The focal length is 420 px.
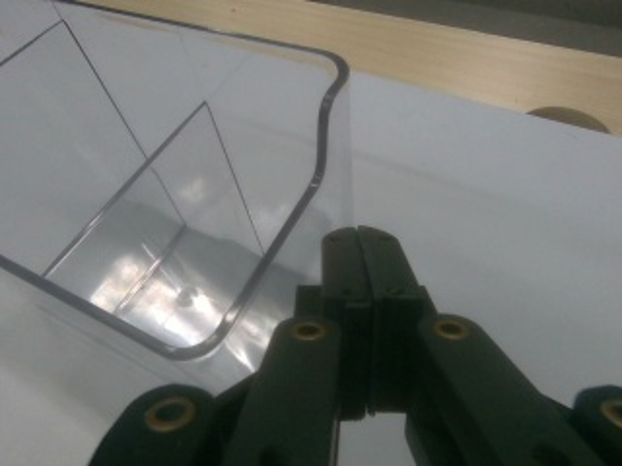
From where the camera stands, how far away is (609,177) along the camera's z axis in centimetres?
18.6

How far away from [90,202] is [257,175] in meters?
0.083

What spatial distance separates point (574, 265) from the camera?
16.4 centimetres

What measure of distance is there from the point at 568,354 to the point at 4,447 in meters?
0.198

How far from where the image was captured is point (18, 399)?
15.6 cm

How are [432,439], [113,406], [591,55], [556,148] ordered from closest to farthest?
[432,439] → [113,406] → [556,148] → [591,55]

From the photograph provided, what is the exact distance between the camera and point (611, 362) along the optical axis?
0.464ft

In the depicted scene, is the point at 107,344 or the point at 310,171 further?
the point at 310,171

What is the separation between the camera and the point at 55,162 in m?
0.228

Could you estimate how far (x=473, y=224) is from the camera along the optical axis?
0.587ft

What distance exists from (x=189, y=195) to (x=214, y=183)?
0.044ft

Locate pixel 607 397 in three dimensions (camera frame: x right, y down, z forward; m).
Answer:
(0.041, 0.023, 0.057)

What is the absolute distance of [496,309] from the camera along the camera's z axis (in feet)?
0.512

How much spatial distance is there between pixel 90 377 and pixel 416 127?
7.22 inches

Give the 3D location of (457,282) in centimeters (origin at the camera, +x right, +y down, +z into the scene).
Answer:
(5.7, 1.9, 16.4)

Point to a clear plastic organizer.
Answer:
(102, 195)

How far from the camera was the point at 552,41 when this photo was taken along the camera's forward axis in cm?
138.0

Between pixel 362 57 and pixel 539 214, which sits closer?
pixel 539 214
